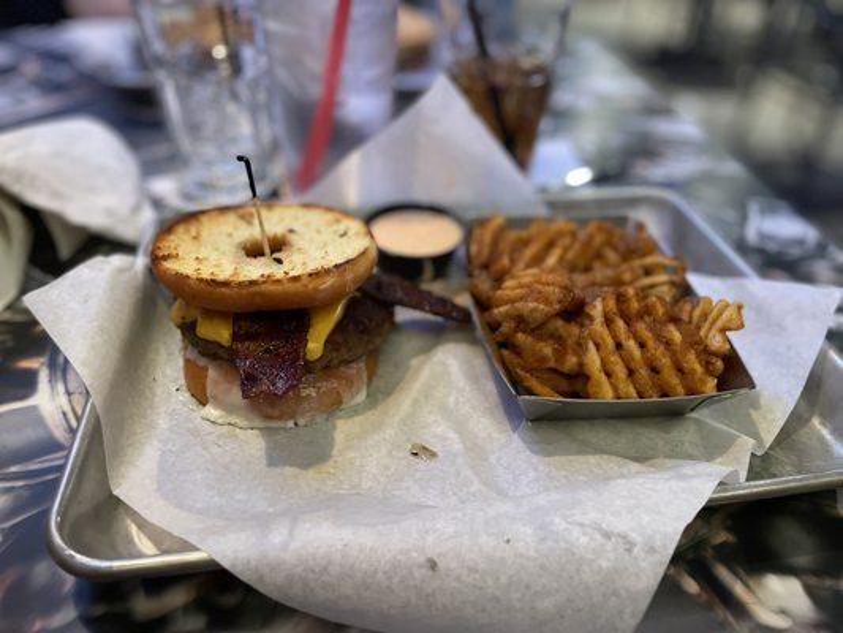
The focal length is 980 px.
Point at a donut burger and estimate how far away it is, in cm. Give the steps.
Pixel: (280, 310)
Opposite edges: (154, 272), (467, 320)
Size in pixels = √((467 - 154)² + (320 - 272)²) = 317 px
Real size ≈ 14.7 cm
Distance = focal length · real size / size in pixels = 980 · 14.7 / 317 = 45.4 cm
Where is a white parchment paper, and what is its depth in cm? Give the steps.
Pixel: (386, 497)
Opposite edges: (32, 307), (677, 535)
Size in pixels = √((677 - 32)² + (535 - 307)²) = 684 px
Real size ≈ 29.5 cm
Distance = focal length · real size / size in pixels = 980 · 29.5 / 684 = 42.3 cm
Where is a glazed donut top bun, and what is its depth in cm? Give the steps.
Pixel: (257, 277)
Opposite edges: (151, 261), (377, 253)
Size in pixels = √((377 - 151)² + (261 - 253)²) = 226 px
Real size ≈ 10.6 cm
Distance = focal length · real size / size in pixels = 980 · 10.6 / 226 = 46.0 cm
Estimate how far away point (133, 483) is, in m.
0.418
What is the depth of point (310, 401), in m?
0.459
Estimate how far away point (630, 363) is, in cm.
44.0
